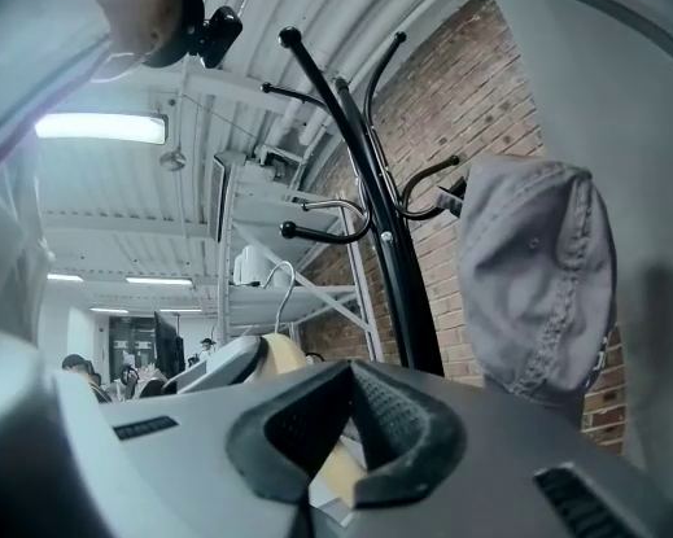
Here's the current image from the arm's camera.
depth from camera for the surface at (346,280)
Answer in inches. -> 45.8 in.
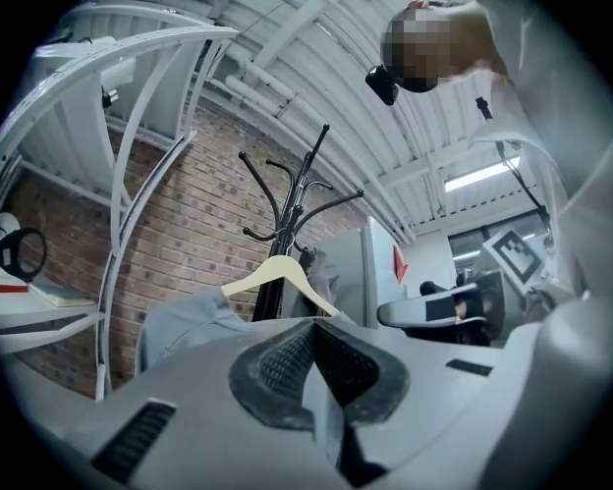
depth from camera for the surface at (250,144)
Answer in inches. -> 39.8 in.
